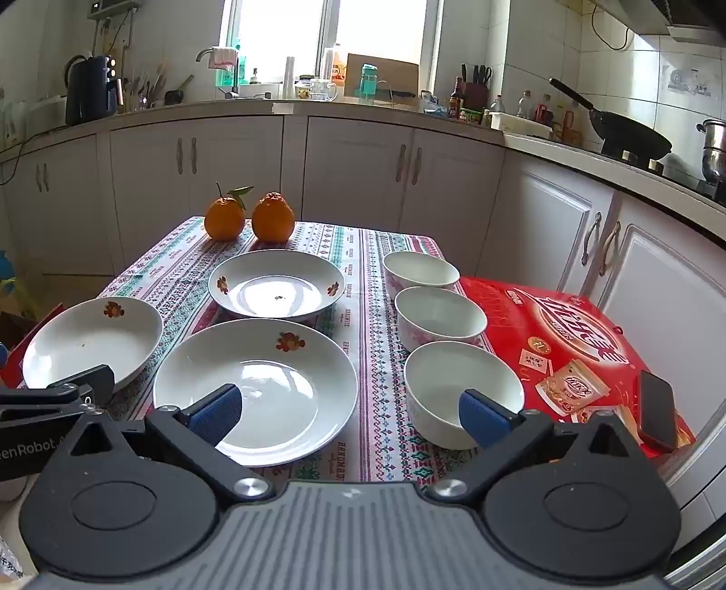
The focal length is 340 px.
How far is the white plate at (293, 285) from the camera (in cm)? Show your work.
Actual size ≈ 18.3 cm
Opposite edges: (209, 278), (344, 289)
Size in the image = √((344 - 209)² + (289 - 278)²) = 135 px
Distance = focal length × actual size / size in the image = 340 × 18.3 / 135 = 46.1 cm
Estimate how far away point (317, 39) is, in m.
1.31
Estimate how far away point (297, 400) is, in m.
0.31
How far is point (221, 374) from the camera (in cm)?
31.9
